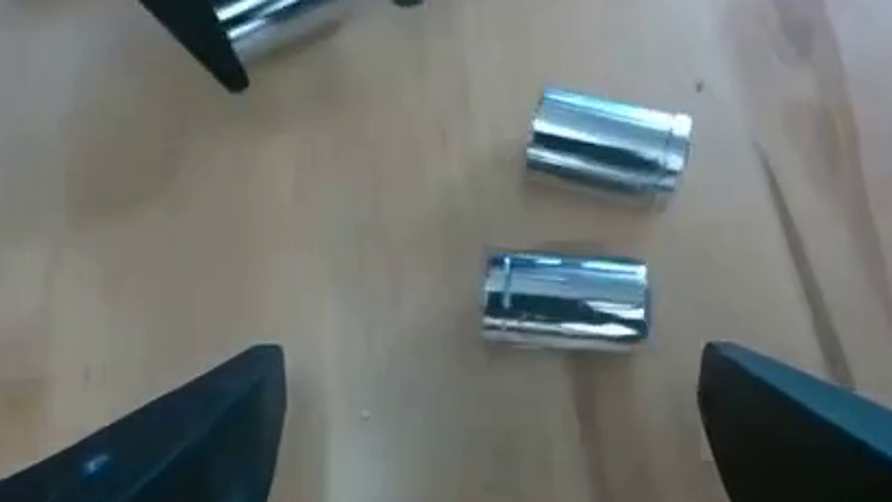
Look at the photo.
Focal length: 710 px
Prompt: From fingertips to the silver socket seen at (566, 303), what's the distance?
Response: 0.014 m

